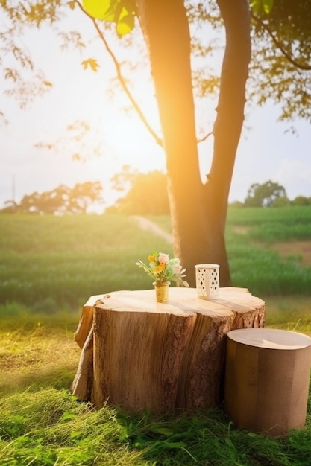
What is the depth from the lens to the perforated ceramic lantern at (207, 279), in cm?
309.6
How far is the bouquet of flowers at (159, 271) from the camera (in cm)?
302.1
